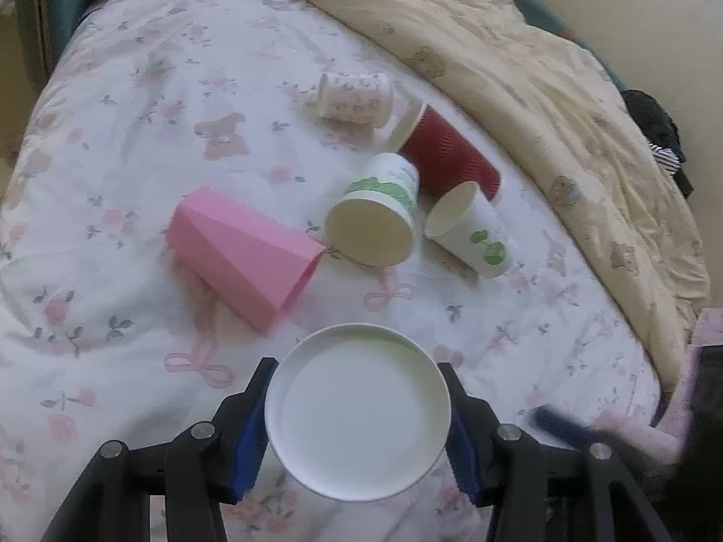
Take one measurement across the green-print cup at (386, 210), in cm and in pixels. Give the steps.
Physical size ≈ 9.6 cm
Endpoints: (349, 258), (417, 171)
Size in the image = √((417 − 349)² + (258 − 171)²) = 110 px
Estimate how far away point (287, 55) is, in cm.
35.7
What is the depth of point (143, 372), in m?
0.18
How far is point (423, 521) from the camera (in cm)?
19.6
